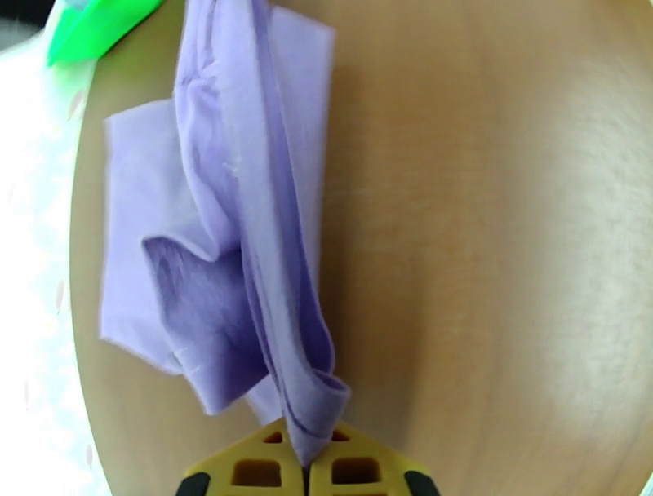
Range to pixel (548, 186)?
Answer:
about 133 millimeters
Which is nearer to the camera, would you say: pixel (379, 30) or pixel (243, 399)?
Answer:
pixel (379, 30)
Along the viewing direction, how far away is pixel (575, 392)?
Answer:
about 124 millimeters
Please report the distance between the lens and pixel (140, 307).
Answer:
about 291 millimeters
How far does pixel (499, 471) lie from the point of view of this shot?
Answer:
about 143 millimeters
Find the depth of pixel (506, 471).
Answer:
about 141 millimeters
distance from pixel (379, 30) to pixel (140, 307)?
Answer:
about 300 millimeters
